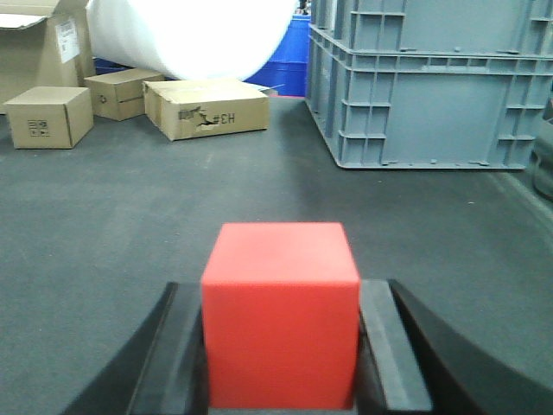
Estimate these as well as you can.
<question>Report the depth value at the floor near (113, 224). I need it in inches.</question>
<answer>26.2 inches</answer>
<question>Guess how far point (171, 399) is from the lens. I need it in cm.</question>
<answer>8.7 centimeters</answer>
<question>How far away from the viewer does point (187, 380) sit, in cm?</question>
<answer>9.9 centimeters</answer>
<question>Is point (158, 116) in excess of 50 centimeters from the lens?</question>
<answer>Yep</answer>
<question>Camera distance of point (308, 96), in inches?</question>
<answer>53.1 inches</answer>
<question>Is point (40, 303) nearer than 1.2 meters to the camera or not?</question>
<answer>Yep</answer>
